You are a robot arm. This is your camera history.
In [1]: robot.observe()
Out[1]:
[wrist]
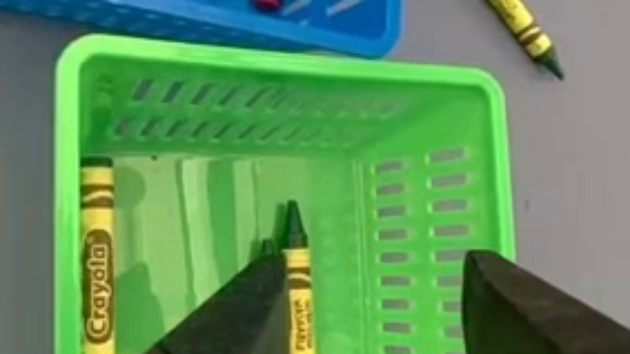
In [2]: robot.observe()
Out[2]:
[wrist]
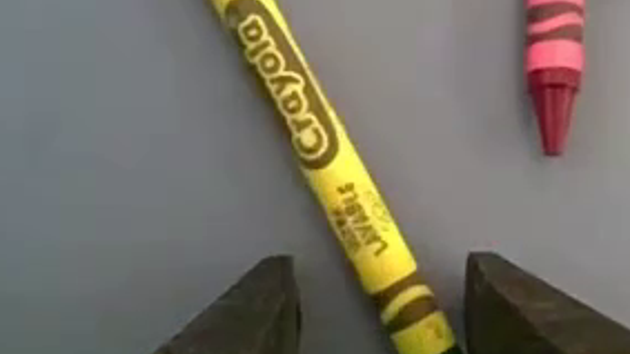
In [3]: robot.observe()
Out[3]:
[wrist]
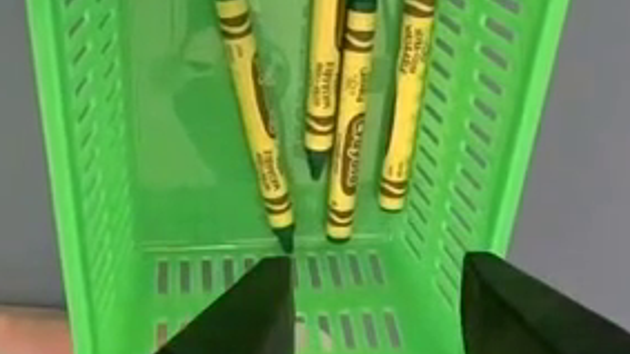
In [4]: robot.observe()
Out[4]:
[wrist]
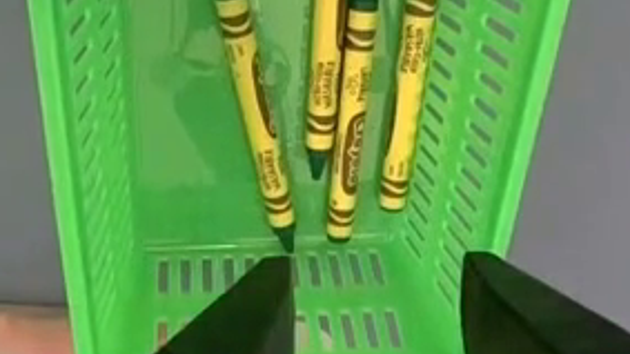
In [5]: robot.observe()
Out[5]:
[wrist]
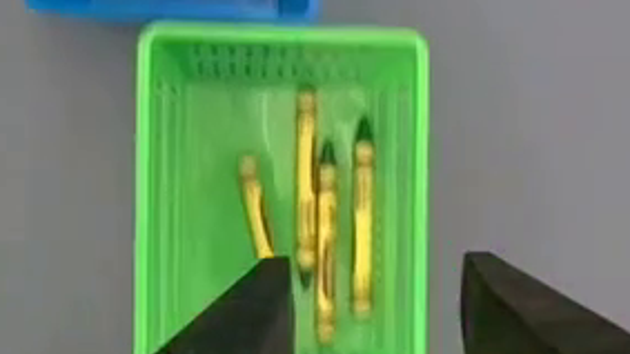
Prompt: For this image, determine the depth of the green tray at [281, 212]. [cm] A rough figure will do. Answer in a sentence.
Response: I'd say 33cm.

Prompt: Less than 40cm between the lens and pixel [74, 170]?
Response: yep

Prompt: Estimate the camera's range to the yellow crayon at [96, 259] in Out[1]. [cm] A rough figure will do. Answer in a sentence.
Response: It's about 18cm away.

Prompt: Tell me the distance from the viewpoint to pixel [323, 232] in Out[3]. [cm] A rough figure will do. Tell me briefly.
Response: Maybe 24cm.

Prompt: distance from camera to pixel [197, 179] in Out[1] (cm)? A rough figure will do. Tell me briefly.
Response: About 21cm.

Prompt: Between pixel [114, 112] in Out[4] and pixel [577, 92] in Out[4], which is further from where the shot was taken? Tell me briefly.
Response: Pixel [577, 92] in Out[4], I'd say.

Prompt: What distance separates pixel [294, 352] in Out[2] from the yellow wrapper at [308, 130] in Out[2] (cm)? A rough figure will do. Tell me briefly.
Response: ~3cm

